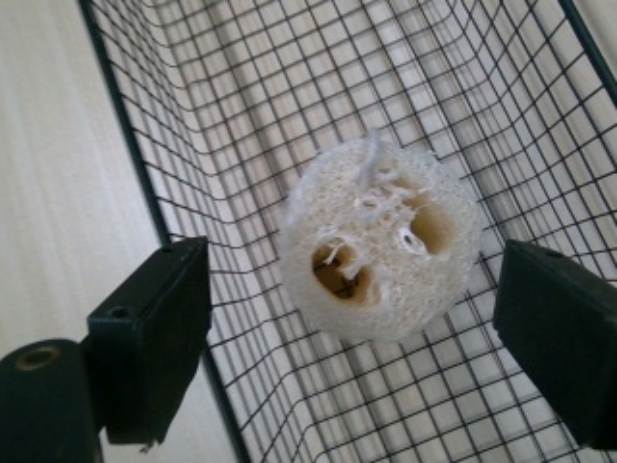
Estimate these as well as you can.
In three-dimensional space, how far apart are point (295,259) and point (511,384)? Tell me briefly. Looks like 131 millimeters.
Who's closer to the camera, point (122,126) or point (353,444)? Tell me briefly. Should be point (122,126).
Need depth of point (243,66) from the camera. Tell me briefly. 222 millimeters from the camera.
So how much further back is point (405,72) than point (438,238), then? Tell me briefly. That's about 84 millimeters.
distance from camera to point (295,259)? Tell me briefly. Its depth is about 125 millimeters.
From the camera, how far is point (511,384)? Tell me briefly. Roughly 190 millimeters.
